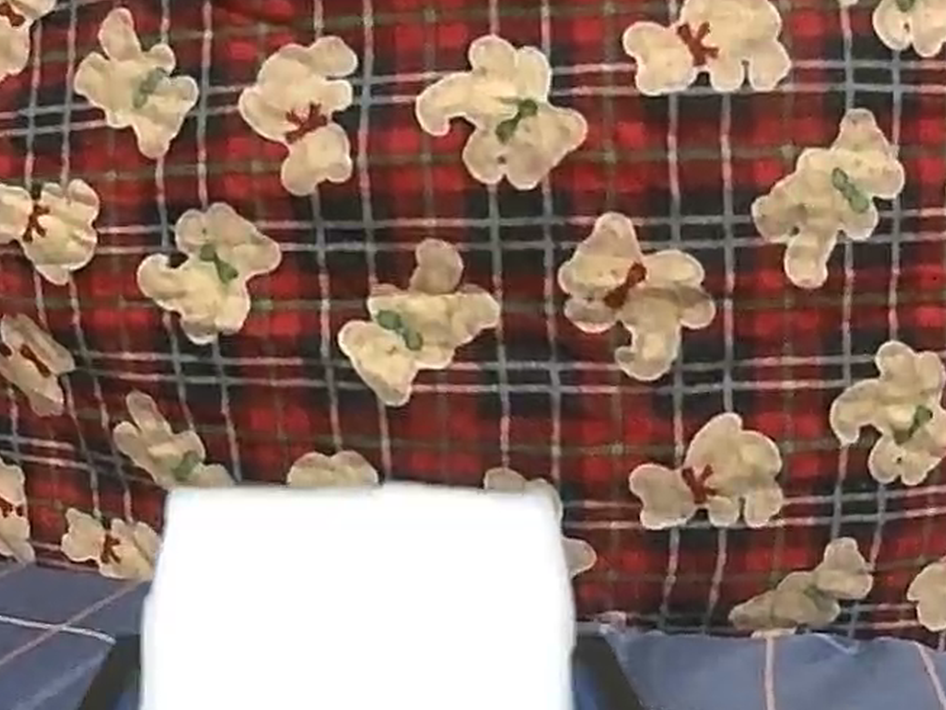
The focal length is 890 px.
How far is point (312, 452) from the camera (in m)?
0.457
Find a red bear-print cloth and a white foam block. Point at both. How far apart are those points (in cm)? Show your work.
Red bear-print cloth: pixel (531, 21), depth ≈ 37.3 cm
White foam block: pixel (364, 674), depth ≈ 10.5 cm
Offset in the image plane ≈ 23.2 cm
Depth offset = 37.3 - 10.5 = 26.8 cm
Total distance = √(offset in the image plane² + depth offset²) = √(23.2² + 26.8²) = 35.4 cm
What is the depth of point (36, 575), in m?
0.521
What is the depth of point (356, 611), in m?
0.110
